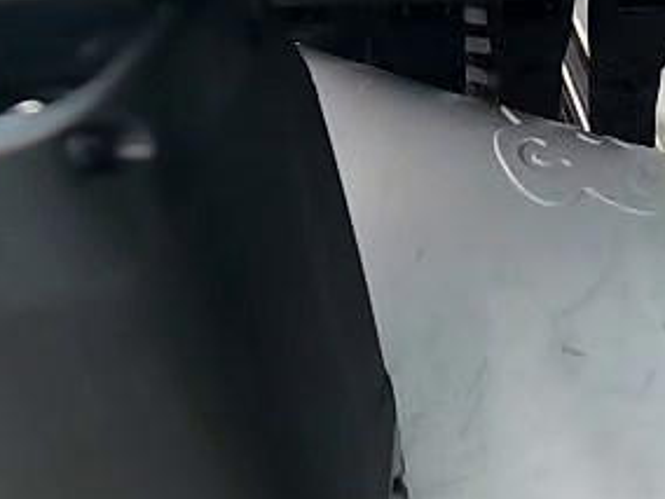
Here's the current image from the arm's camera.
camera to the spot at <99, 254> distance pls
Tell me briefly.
Somewhere near 4.8 cm.
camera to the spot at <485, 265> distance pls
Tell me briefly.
Somewhere near 8.9 cm.
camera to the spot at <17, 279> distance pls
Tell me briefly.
Somewhere near 4.8 cm.
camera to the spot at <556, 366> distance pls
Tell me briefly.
Somewhere near 8.8 cm.
